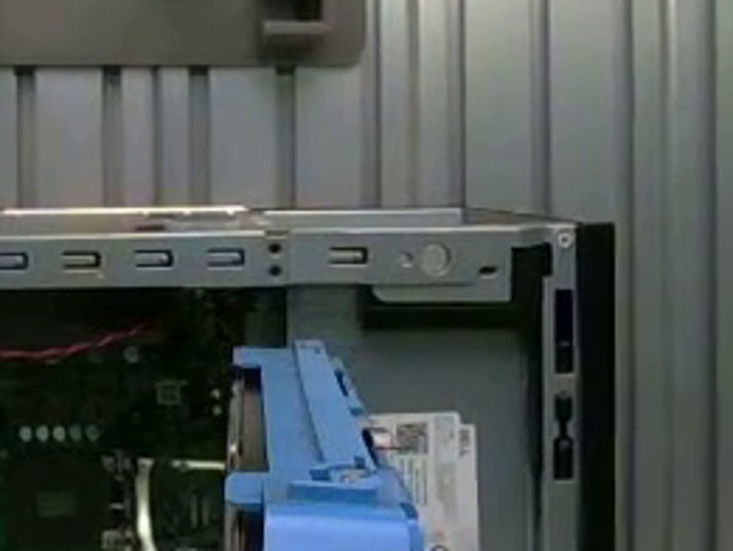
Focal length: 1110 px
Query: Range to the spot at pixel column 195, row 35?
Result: 49.1 cm
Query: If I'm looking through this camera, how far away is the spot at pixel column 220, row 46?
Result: 49.3 cm
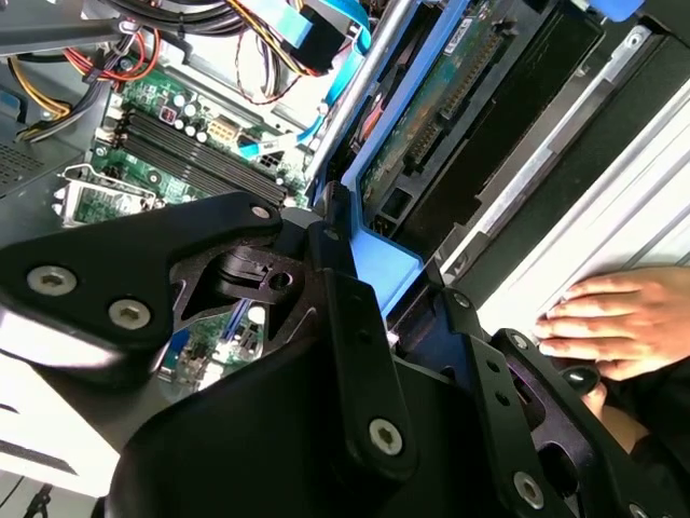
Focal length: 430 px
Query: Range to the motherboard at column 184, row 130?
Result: 32.2 cm
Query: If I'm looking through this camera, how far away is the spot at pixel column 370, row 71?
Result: 18.1 cm
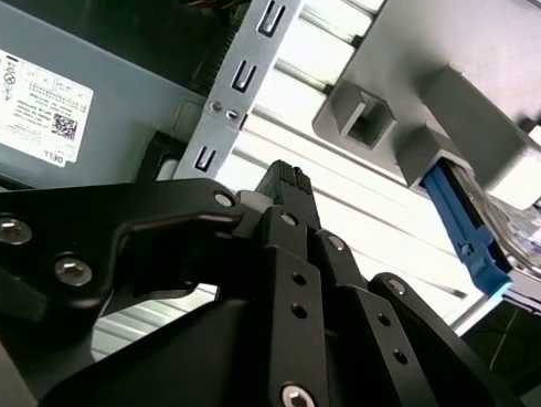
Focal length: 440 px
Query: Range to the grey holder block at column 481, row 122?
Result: 25.2 cm
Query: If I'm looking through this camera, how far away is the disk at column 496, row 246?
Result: 24.2 cm
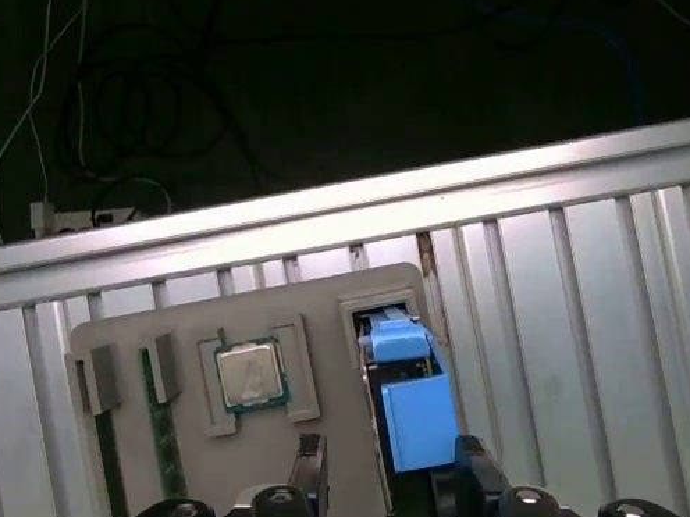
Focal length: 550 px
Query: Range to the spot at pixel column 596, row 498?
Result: 31.6 cm
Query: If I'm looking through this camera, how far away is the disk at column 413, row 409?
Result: 16.3 cm
